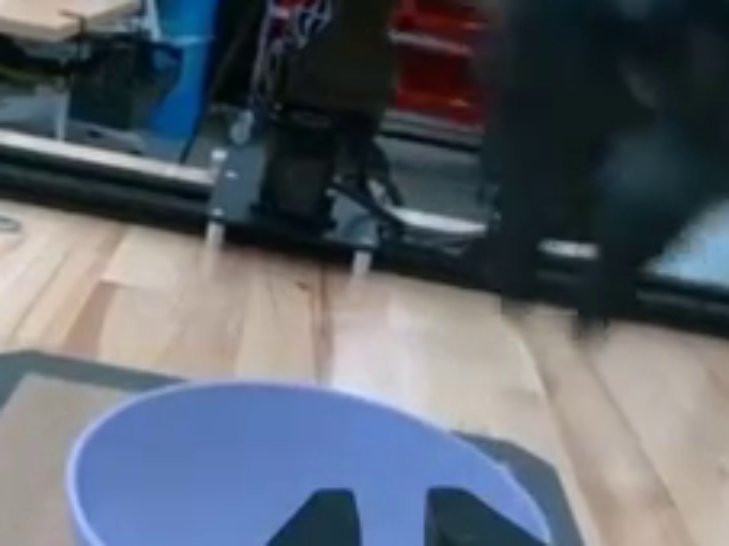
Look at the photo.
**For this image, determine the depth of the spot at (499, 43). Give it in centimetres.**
30.7

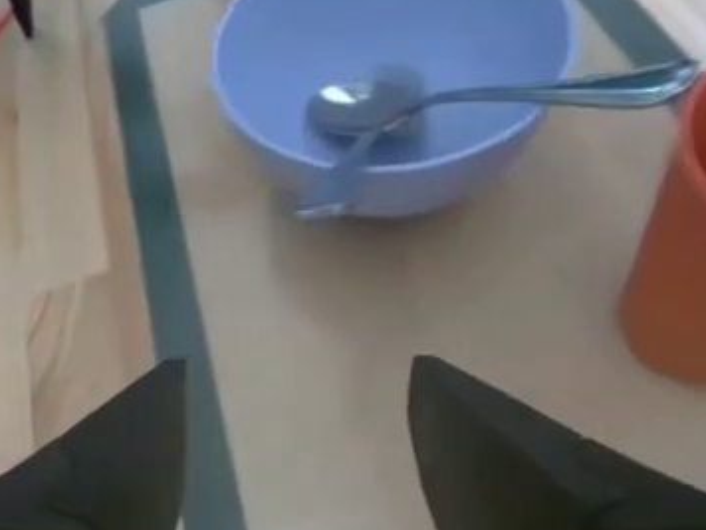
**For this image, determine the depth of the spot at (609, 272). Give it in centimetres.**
29.8

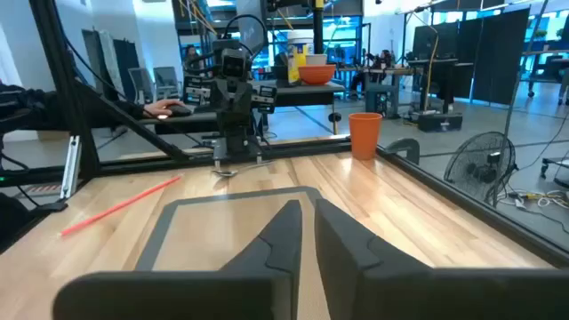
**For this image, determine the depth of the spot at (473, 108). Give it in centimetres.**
528.6

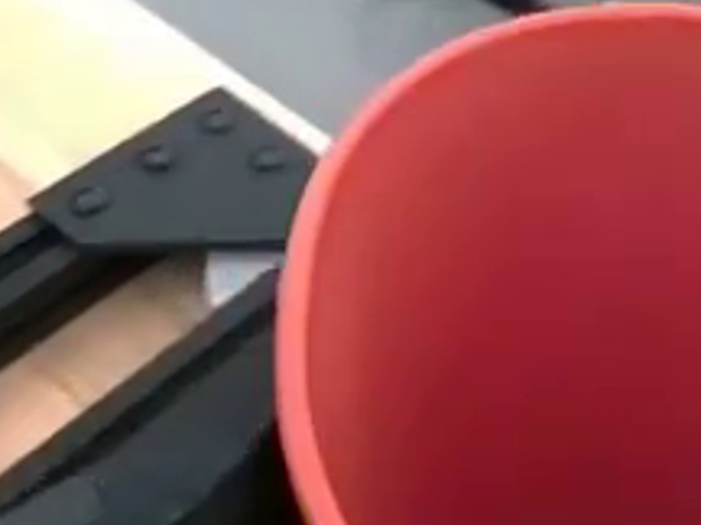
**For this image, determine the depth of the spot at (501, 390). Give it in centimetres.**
14.9

